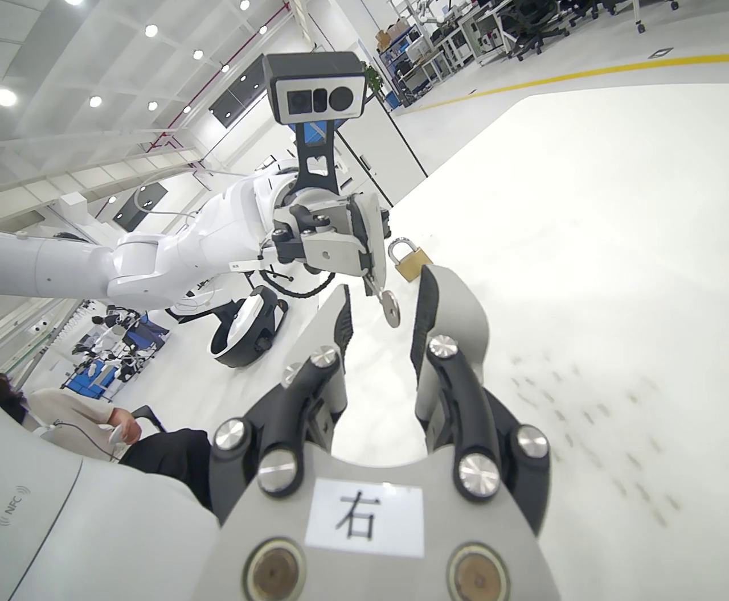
Which is nearer to the camera, would you say: pixel (x=566, y=420) or the single padlock at (x=412, y=264)?
Answer:
pixel (x=566, y=420)
what is distance between the single padlock at (x=412, y=264) and pixel (x=327, y=74)
I need it in cm. Leave out the unit.
Answer:
24.8
Which of pixel (x=188, y=64) and pixel (x=538, y=361) is the camera farther from?
Answer:
pixel (x=188, y=64)
From this vantage point, how far off is pixel (x=451, y=52)? I need it in cm. Leave out the unit.
Answer:
511.9
What depth does the camera see pixel (x=327, y=74) at? I need it in cm. Leave out the unit.
Answer:
17.3
What's the range from the camera to pixel (x=501, y=23)? I need it in cm. Leave out the unit.
Answer:
379.1
